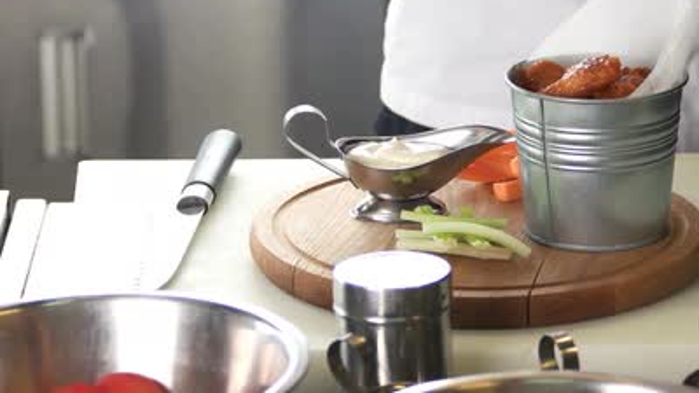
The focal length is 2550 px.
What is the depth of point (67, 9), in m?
2.639
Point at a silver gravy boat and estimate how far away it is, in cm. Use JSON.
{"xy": [399, 179], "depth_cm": 172.7}
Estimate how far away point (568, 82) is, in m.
1.673
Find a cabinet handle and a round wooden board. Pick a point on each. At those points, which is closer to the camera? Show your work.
Cabinet handle: at (65, 93), depth ≈ 265.8 cm
Round wooden board: at (477, 282), depth ≈ 160.5 cm
Depths: 160.5 < 265.8
Closer: round wooden board
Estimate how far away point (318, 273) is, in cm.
162.2
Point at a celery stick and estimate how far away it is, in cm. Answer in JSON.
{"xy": [455, 248], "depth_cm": 164.5}
